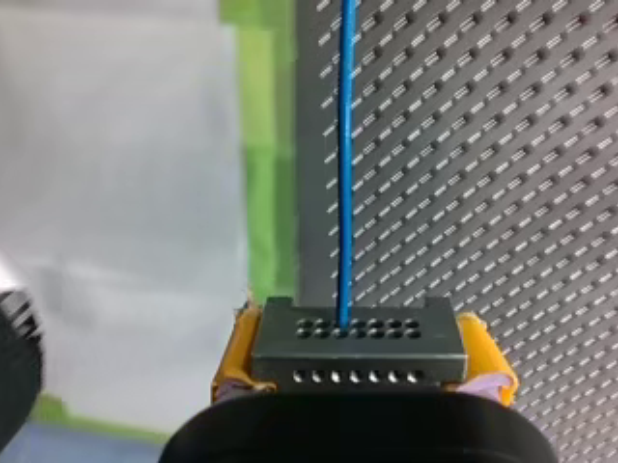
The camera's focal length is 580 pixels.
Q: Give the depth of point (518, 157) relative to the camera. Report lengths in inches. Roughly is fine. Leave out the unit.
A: 15
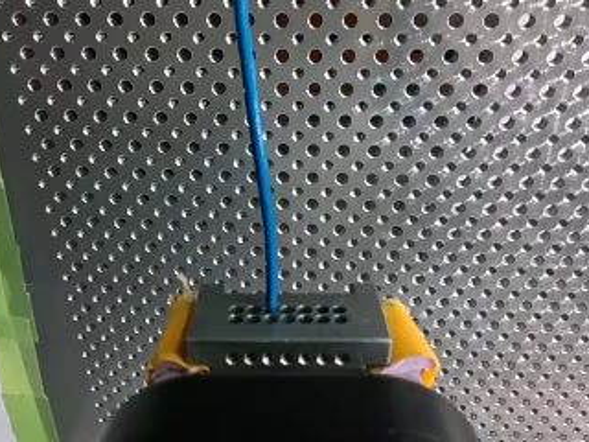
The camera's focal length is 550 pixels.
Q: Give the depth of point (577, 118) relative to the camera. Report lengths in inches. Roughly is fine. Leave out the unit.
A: 14
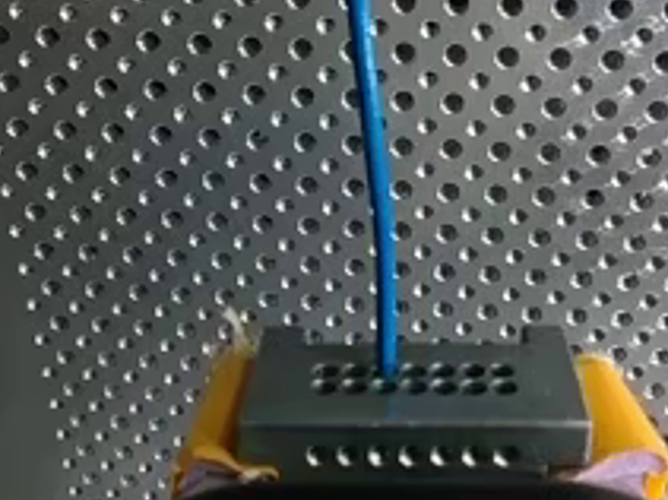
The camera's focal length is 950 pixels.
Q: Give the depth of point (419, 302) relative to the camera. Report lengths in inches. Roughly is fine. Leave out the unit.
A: 17
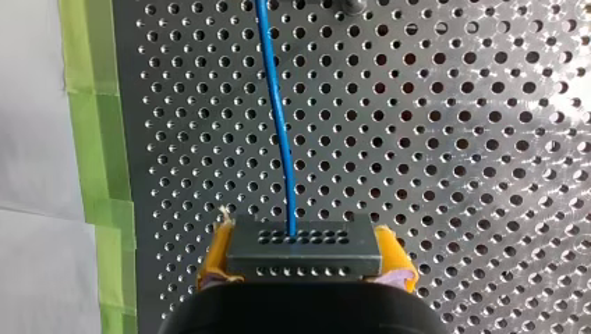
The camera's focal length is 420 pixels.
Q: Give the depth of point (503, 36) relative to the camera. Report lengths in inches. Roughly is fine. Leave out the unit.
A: 11
